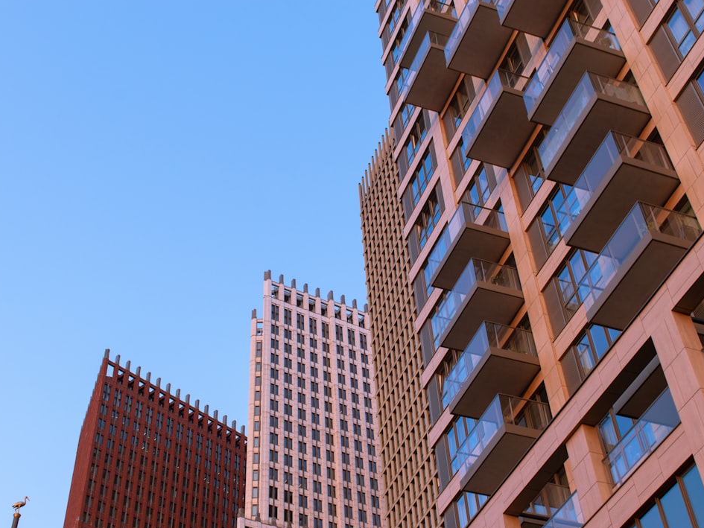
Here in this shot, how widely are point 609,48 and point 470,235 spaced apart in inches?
329

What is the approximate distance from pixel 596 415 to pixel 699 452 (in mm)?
5126

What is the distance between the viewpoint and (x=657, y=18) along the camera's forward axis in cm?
2924

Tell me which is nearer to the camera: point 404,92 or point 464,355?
point 464,355

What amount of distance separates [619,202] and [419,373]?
5035cm

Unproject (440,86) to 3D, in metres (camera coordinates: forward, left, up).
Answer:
(42.99, -3.93, 7.84)

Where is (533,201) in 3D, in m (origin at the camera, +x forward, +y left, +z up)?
(34.32, -6.38, 2.21)

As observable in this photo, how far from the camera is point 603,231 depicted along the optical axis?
29.3 meters

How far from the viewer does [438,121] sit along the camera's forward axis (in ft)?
144

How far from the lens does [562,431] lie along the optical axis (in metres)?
28.5

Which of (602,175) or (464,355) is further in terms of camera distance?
(464,355)

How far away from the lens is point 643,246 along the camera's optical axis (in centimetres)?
2631

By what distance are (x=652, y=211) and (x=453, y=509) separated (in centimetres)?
1486

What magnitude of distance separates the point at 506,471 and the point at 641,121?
12.5 m

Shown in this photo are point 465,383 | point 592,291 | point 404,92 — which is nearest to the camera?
point 592,291

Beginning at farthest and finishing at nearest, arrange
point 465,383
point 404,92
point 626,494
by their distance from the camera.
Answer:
1. point 404,92
2. point 465,383
3. point 626,494

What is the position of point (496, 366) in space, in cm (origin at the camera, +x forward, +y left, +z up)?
(3257, -484, -344)

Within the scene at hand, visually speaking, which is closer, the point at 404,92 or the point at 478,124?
the point at 478,124

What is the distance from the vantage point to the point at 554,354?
3099cm

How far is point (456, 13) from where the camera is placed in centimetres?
4385

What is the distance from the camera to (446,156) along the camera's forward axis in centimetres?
4243

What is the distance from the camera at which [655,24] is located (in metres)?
29.3

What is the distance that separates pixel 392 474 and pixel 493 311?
4797 centimetres
